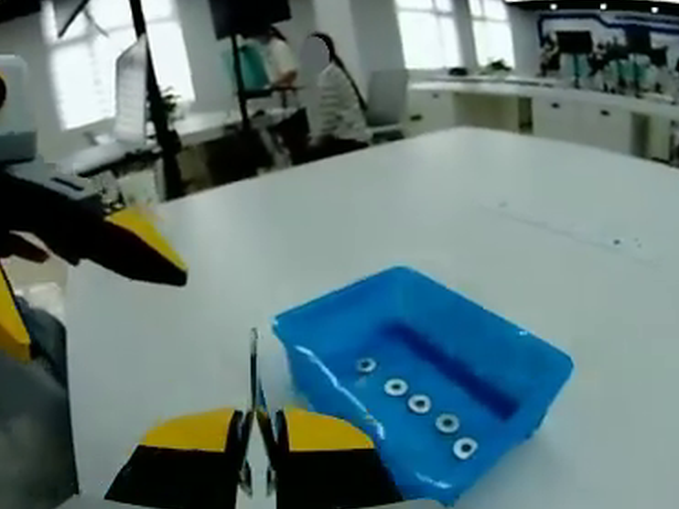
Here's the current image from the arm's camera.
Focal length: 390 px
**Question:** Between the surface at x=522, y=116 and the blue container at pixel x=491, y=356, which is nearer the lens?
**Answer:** The blue container at pixel x=491, y=356.

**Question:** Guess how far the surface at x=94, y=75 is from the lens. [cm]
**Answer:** About 318 centimetres.

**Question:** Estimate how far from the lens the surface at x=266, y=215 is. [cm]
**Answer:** About 60 centimetres.

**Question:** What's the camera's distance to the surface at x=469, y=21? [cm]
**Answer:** About 532 centimetres.

